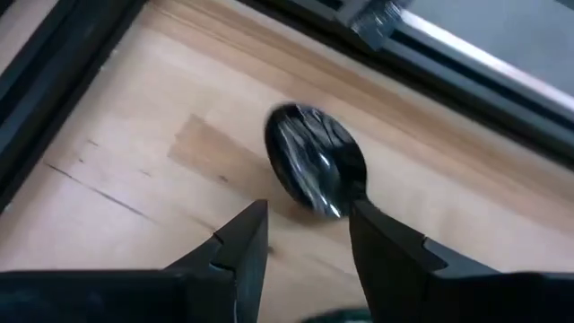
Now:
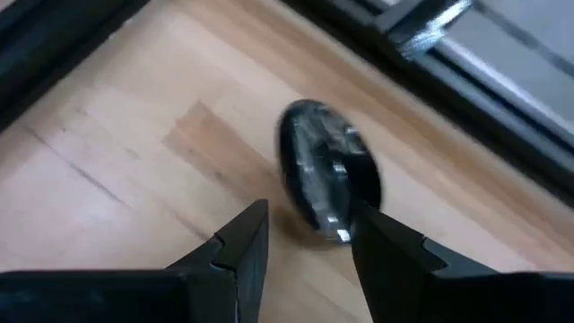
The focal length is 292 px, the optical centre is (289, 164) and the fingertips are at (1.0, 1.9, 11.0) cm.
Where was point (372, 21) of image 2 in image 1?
[335, 15]
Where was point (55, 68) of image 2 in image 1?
[58, 112]
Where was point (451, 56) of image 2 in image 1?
[416, 36]
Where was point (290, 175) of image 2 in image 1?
[285, 173]
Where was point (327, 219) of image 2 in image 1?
[322, 202]
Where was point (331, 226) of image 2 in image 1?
[326, 207]
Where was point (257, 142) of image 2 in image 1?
[251, 143]
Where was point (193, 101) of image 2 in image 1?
[186, 115]
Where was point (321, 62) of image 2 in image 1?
[298, 59]
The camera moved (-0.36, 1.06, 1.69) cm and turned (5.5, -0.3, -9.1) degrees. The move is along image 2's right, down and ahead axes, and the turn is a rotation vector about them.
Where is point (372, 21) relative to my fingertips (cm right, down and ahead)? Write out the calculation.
In image 1: (335, 15)
Lens distortion: small
Without the rotation = (335, 15) rotated by (-5.5, 0.3, 9.1) degrees = (355, 57)
Parallax in y = 57 − 21 = 36 px
Pixels from centre = 57 − 164 = -107 px
Depth = (focal length × move down − pixels from centre × move ahead) ÷ parallax = (292 × 1.06 − (-107) × 1.69) ÷ 36 = (309.52 − (-180.83)) ÷ 36 = 490.35 ÷ 36 = 13.6 cm
Right of the camera = (x − centre x) × depth ÷ focal length = (372 − 289) × 13.6 ÷ 292 = 3.9 cm
Down from the camera = (y − centre y) × depth ÷ focal length = (21 − 164) × 13.6 ÷ 292 = -6.7 cm
Offset = (right, down, depth) − fingertips = (3.9, -6.7, 13.6) − (1.0, 1.9, 11.0) = (2.9, -8.6, 2.6) cm
Would the fingertips close on that exact spot? no
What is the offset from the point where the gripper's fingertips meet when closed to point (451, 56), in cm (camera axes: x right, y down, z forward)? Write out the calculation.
In image 1: (416, 36)
Lens distortion: small
Without the rotation = (416, 36) rotated by (-5.5, 0.3, 9.1) degrees = (430, 89)
Parallax in y = 89 − 56 = 33 px
Pixels from centre = 89 − 164 = -75 px
Depth = (focal length × move down − pixels from centre × move ahead) ÷ parallax = (292 × 1.06 − (-75) × 1.69) ÷ 33 = (309.52 − (-126.75)) ÷ 33 = 436.27 ÷ 33 = 13.2 cm
Right of the camera = (x − centre x) × depth ÷ focal length = (451 − 289) × 13.2 ÷ 292 = 7.3 cm
Down from the camera = (y − centre y) × depth ÷ focal length = (56 − 164) × 13.2 ÷ 292 = -4.9 cm
Offset = (right, down, depth) − fingertips = (7.3, -4.9, 13.2) − (1.0, 1.9, 11.0) = (6.3, -6.8, 2.2) cm
Would the fingertips close on that exact spot? no
